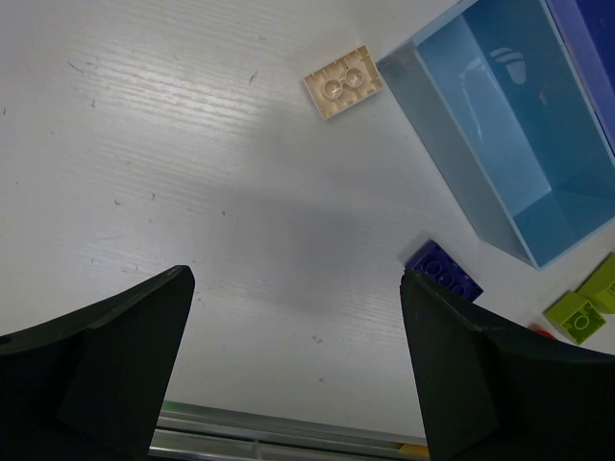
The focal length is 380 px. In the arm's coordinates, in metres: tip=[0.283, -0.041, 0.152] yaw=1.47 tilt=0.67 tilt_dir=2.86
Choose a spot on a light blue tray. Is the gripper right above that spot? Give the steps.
Light blue tray: pixel (485, 85)
Spot straight below the gripper: (275, 213)
Gap right in the image ≈ 0.155 m
Gap up in the image ≈ 0.094 m
Image right, in the arm's axes = (cos(yaw), sin(yaw)) = (cos(1.47), sin(1.47)) = (0.101, 0.995)
Image up, in the arm's axes = (-sin(yaw), cos(yaw)) = (-0.995, 0.101)
Move = gap right × image right + gap up × image up = 0.155 × (0.101, 0.995) + 0.094 × (-0.995, 0.101) = (-0.078, 0.164) m
Goal = tip + move = (0.283, -0.041) + (-0.078, 0.164) = (0.205, 0.123) m
Distance to move = √((-0.078)² + 0.164²) = 0.182 m
Lined up (within 0.02 m)? 0.182 ≥ 0.02, so no
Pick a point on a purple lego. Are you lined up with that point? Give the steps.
Purple lego: pixel (432, 261)
Spot straight below the gripper: (275, 213)
Gap right in the image ≈ 0.124 m
Gap up in the image ≈ -0.039 m
Image right, in the arm's axes = (cos(yaw), sin(yaw)) = (cos(1.47), sin(1.47)) = (0.101, 0.995)
Image up, in the arm's axes = (-sin(yaw), cos(yaw)) = (-0.995, 0.101)
Move = gap right × image right + gap up × image up = 0.124 × (0.101, 0.995) + (-0.039) × (-0.995, 0.101) = (0.051, 0.119) m
Goal = tip + move = (0.283, -0.041) + (0.051, 0.119) = (0.334, 0.078) m
Distance to move = √(0.051² + 0.119²) = 0.129 m
Lined up (within 0.02 m)? 0.129 ≥ 0.02, so no
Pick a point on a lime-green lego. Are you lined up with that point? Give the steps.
Lime-green lego: pixel (573, 312)
Spot straight below the gripper: (275, 213)
Gap right in the image ≈ 0.248 m
Gap up in the image ≈ -0.084 m
Image right, in the arm's axes = (cos(yaw), sin(yaw)) = (cos(1.47), sin(1.47)) = (0.101, 0.995)
Image up, in the arm's axes = (-sin(yaw), cos(yaw)) = (-0.995, 0.101)
Move = gap right × image right + gap up × image up = 0.248 × (0.101, 0.995) + (-0.084) × (-0.995, 0.101) = (0.109, 0.238) m
Goal = tip + move = (0.283, -0.041) + (0.109, 0.238) = (0.392, 0.197) m
Distance to move = √(0.109² + 0.238²) = 0.262 m
Lined up (within 0.02 m)? 0.262 ≥ 0.02, so no
